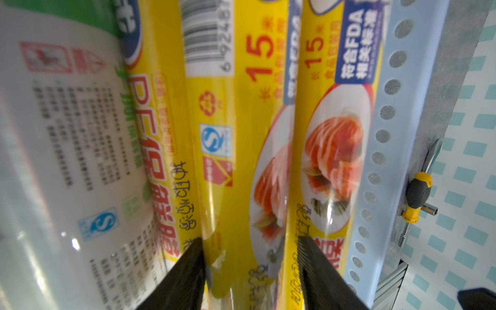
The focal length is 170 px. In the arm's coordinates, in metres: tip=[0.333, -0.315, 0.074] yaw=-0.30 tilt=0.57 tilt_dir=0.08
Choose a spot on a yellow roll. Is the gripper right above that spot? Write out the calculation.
Yellow roll: pixel (242, 160)
Spot straight below the gripper: (250, 248)
Error right in the image ≈ -0.014 m
Error up in the image ≈ 0.056 m
Image right, in the arm's axes = (cos(yaw), sin(yaw)) = (cos(-0.30), sin(-0.30)) = (0.955, -0.296)
Image up, in the arm's axes = (-sin(yaw), cos(yaw)) = (0.296, 0.955)
Move = error right · image right + error up · image up = -0.014 · (0.955, -0.296) + 0.056 · (0.296, 0.955) = (0.003, 0.058) m
Goal = tip + move = (0.333, -0.315) + (0.003, 0.058) = (0.336, -0.257) m
Length of the move = √(0.003² + 0.058²) = 0.058 m
Lined up (within 0.02 m)? 0.058 ≥ 0.02, so no
